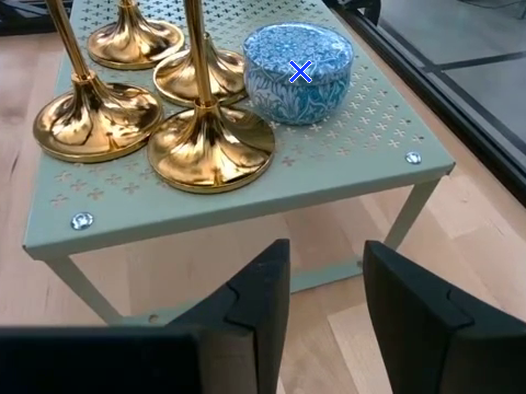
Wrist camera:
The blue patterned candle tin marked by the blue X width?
Best guess: 59 millimeters.
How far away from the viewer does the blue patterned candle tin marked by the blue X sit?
The blue patterned candle tin marked by the blue X sits about 183 millimeters away.
